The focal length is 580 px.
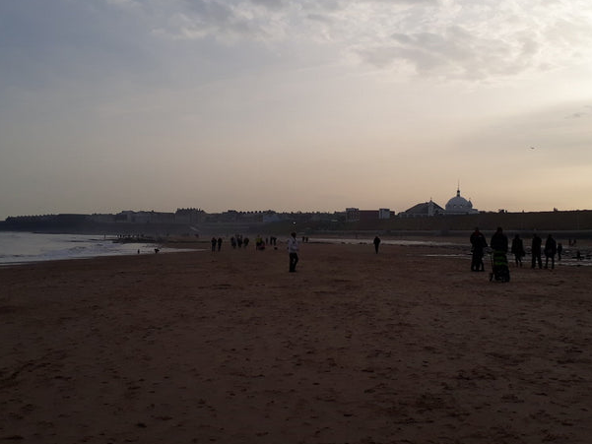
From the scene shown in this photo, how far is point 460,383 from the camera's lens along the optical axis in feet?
24.7

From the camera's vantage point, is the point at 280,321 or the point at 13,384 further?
the point at 280,321

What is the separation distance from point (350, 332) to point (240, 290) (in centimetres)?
848

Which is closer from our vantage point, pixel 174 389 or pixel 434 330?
pixel 174 389

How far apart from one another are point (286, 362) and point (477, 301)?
798cm

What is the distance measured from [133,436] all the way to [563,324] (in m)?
8.93

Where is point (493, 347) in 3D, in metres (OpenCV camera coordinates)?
(3.18, 2.01, 9.60)

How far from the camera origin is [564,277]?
22.9 metres

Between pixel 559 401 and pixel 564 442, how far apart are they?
1.29 meters

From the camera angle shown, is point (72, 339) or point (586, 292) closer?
point (72, 339)

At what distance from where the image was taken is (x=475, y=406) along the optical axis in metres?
6.66

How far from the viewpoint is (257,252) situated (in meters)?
54.3

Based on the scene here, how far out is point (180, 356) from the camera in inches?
367

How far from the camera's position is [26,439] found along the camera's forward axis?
5.94 metres

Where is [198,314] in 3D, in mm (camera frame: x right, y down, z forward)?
(-2261, 2127, 13702)

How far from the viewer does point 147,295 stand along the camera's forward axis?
59.3ft

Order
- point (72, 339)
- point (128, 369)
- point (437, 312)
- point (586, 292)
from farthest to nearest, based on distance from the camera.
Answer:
1. point (586, 292)
2. point (437, 312)
3. point (72, 339)
4. point (128, 369)

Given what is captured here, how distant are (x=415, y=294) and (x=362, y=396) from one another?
10.1 metres

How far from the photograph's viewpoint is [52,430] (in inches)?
243

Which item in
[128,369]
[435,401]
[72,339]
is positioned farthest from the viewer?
[72,339]

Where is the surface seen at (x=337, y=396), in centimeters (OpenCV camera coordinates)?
(49, 205, 710)

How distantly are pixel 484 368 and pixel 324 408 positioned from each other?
2738mm

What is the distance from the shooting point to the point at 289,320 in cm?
1259
